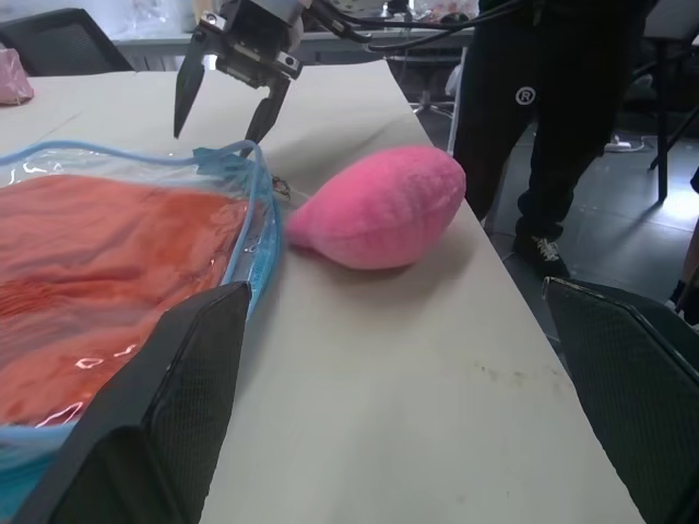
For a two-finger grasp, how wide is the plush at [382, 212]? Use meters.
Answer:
0.08
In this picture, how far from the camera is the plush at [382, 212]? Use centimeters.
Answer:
20
